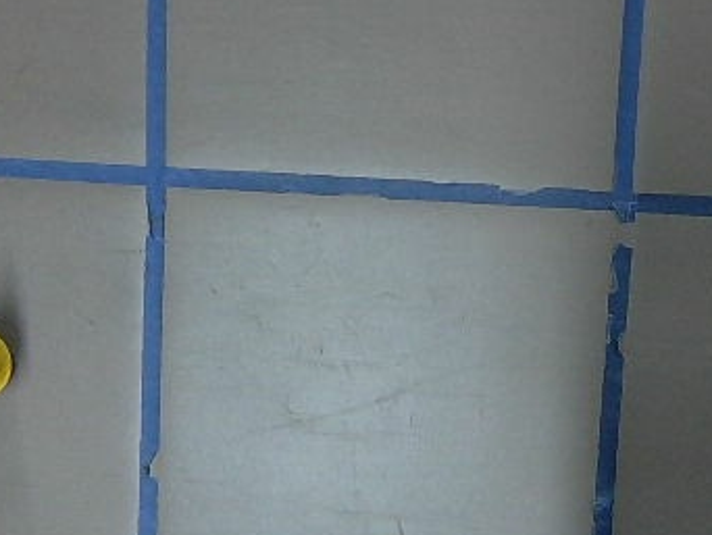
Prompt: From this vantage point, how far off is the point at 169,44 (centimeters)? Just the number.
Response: 49.3

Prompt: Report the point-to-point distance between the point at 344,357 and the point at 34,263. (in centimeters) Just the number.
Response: 16.5

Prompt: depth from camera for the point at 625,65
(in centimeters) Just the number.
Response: 45.7

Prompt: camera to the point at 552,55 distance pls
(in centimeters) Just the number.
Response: 46.2

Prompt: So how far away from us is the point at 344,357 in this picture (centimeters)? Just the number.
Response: 50.1

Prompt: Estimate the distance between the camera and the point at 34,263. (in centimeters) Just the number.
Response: 52.0

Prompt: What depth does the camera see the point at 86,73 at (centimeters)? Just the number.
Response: 50.1

